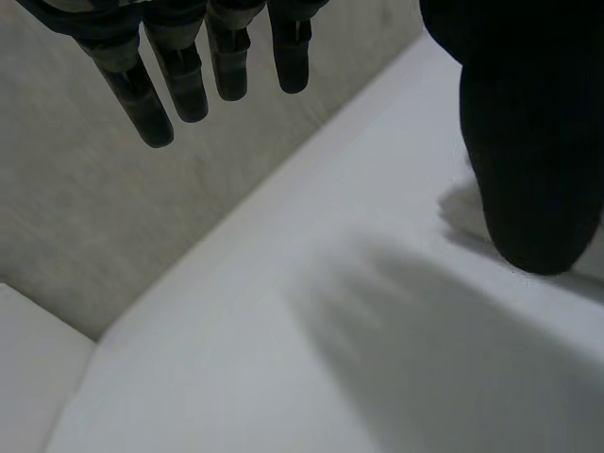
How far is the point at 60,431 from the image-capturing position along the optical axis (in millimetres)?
447

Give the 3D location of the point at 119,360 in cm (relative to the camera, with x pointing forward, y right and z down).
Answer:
(49.4, -24.7, 17.7)

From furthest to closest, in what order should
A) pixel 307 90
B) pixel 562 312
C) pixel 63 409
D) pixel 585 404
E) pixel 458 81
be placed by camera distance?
pixel 307 90 → pixel 63 409 → pixel 458 81 → pixel 562 312 → pixel 585 404

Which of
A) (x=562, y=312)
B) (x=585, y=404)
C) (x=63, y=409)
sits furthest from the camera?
(x=63, y=409)

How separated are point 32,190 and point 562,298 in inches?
27.03

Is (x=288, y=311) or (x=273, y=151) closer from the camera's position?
(x=288, y=311)

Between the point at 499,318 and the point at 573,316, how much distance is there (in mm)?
30

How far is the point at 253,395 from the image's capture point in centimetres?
25.4

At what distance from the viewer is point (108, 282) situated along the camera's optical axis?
650 millimetres

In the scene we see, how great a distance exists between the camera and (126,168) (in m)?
0.606

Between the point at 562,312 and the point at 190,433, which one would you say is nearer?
the point at 562,312

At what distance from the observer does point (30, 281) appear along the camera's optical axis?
24.16 inches

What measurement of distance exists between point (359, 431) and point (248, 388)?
0.105 m

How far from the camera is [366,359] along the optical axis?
21.3 centimetres

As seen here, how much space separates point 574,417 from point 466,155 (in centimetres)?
21.0

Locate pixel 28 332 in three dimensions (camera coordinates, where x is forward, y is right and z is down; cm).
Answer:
(55.4, -41.4, 15.6)

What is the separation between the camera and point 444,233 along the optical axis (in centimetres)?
24.6

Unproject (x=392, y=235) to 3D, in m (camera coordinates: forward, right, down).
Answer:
(0.284, 0.068, 0.004)

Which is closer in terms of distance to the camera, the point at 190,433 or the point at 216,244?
the point at 190,433

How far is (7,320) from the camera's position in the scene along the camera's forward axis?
54.0cm

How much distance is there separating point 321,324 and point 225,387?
0.093 metres

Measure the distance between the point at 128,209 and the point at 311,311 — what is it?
467 mm

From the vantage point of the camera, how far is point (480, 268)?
20.6 cm
